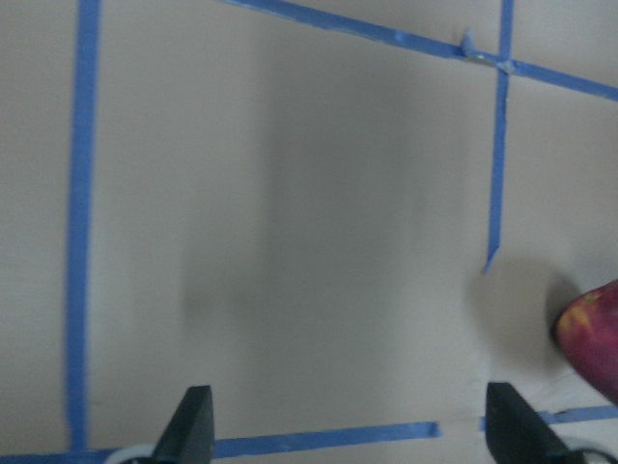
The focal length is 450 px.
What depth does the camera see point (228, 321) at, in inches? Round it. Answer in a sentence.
Point (228, 321) lies at roughly 9 in from the camera.
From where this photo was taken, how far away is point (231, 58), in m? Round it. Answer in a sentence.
The z-distance from the camera to point (231, 58) is 0.22 m.
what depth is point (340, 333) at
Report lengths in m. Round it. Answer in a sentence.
Measured from the camera, point (340, 333) is 0.25 m away.
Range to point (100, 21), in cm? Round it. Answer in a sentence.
The distance from the camera to point (100, 21) is 20 cm.
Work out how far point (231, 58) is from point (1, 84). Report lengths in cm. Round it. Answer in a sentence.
In the real scene, point (231, 58) and point (1, 84) are separated by 10 cm, point to point.
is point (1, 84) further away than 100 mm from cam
Yes
